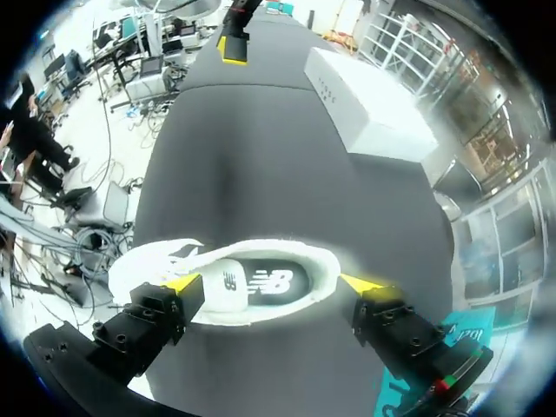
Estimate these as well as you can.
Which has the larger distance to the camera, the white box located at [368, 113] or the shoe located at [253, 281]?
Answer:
It's the white box.
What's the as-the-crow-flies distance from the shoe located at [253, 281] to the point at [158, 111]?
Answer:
Somewhere around 182.3 cm.
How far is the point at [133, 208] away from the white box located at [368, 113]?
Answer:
The distance is about 118.5 cm.
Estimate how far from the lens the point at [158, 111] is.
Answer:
Looks like 129.7 cm.
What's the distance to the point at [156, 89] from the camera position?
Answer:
Approximately 122.4 cm.
